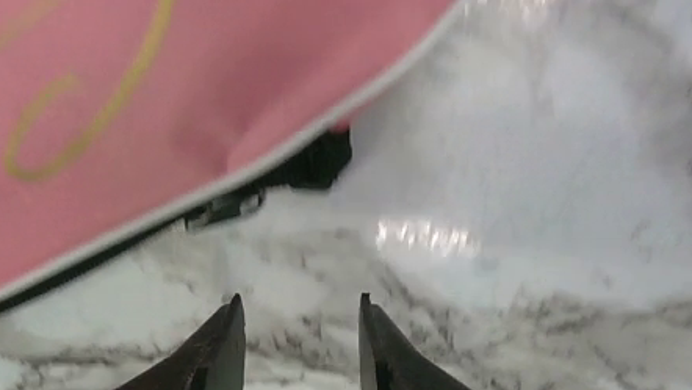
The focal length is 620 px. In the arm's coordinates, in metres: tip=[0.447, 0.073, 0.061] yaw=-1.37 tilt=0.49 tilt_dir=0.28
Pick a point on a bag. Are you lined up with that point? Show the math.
Bag: at (79, 47)
Spot straight below the gripper: (311, 243)
Error right in the image ~ -0.048 m
Error up in the image ~ 0.062 m
Image right, in the arm's axes = (cos(yaw), sin(yaw)) = (cos(-1.37), sin(-1.37)) = (0.199, -0.980)
Image up, in the arm's axes = (-sin(yaw), cos(yaw)) = (0.980, 0.199)
Move = error right * image right + error up * image up = -0.048 * (0.199, -0.980) + 0.062 * (0.980, 0.199) = (0.051, 0.059) m
Target = tip + move = (0.447, 0.073) + (0.051, 0.059) = (0.498, 0.132) m
Distance to move = sqrt(0.051**2 + 0.059**2) = 0.078 m
Lined up (within 0.02 m)? 0.078 >= 0.02, so no
